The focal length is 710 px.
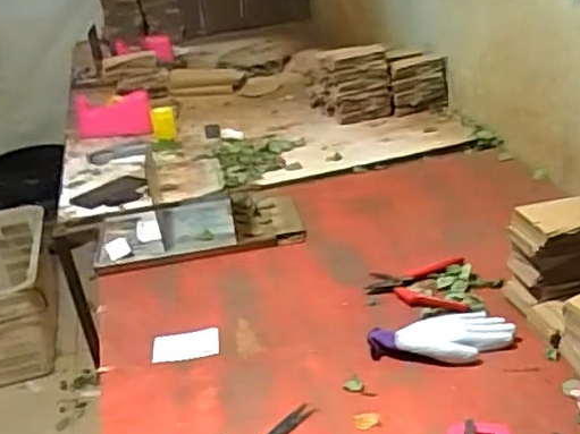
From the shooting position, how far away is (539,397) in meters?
0.878

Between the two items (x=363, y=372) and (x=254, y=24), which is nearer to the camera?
(x=363, y=372)

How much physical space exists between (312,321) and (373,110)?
936mm

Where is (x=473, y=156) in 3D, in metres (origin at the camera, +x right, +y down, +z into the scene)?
(0.431, -0.140, 1.643)

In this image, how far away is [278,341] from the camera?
108.3 centimetres

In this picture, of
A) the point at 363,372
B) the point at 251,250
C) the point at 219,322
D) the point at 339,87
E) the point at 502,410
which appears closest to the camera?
the point at 502,410

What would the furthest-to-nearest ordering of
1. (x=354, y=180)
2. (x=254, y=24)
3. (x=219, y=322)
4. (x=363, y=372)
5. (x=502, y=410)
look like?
(x=254, y=24)
(x=354, y=180)
(x=219, y=322)
(x=363, y=372)
(x=502, y=410)

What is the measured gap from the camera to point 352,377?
96.4cm

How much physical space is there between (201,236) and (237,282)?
176 mm

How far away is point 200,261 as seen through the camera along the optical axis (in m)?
1.330

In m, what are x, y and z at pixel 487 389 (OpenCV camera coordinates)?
(0.263, 0.229, 0.909)

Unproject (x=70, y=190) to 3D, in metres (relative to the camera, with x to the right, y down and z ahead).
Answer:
(-0.504, -0.056, 1.738)

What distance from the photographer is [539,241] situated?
100.2 cm

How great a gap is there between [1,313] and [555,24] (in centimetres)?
180.3

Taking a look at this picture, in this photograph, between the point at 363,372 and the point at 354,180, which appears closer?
the point at 363,372

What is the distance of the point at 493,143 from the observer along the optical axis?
1.673 meters

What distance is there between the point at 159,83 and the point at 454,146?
2.864 ft

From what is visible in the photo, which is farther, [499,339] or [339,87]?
[339,87]

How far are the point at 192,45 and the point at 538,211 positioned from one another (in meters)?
1.889

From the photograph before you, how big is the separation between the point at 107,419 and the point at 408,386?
15.78 inches

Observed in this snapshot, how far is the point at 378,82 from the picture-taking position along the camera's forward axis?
1878 millimetres

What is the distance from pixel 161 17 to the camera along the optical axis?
2791 millimetres

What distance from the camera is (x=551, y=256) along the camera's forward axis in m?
1.001
